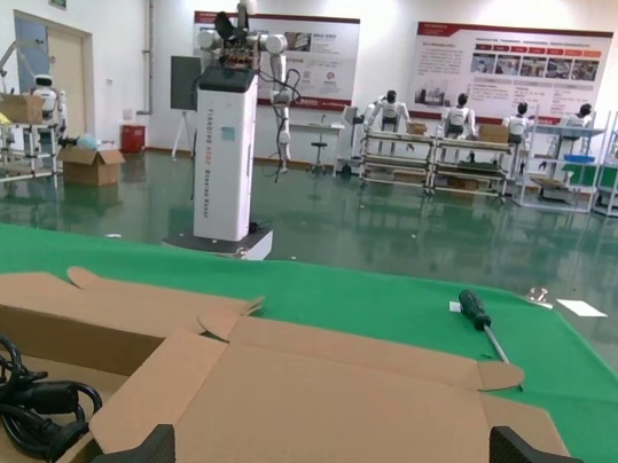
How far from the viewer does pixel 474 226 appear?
462.9 centimetres

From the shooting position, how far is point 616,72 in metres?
5.903

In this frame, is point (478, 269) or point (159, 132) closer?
point (478, 269)

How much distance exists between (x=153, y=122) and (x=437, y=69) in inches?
168.31

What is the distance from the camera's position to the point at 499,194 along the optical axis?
599.6 cm

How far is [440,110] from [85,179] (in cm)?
467.5

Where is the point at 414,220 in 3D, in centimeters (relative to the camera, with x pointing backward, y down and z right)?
(-467.3, -10.9, 108.5)

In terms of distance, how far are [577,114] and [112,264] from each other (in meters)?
6.774

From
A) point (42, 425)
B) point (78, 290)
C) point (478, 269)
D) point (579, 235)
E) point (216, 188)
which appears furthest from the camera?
point (579, 235)

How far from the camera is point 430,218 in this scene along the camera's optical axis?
4780mm

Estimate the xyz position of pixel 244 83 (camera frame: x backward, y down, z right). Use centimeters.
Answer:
(-242.6, -79.3, -34.5)

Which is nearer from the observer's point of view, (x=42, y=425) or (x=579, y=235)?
(x=42, y=425)

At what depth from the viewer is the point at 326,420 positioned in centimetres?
37.2

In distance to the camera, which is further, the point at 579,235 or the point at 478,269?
the point at 579,235

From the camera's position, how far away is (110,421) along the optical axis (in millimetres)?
302

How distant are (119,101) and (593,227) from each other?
254.38 inches

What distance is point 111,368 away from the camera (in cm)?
45.7

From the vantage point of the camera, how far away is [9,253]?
2.479 ft

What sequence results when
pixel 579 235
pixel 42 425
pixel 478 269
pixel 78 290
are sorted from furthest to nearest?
pixel 579 235
pixel 478 269
pixel 78 290
pixel 42 425

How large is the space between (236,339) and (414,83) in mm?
6425

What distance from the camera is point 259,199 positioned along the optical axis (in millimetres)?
4950

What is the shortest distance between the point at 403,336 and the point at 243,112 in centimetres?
203.6

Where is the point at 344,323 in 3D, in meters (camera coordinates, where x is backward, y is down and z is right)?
(-0.625, 0.129, 0.049)
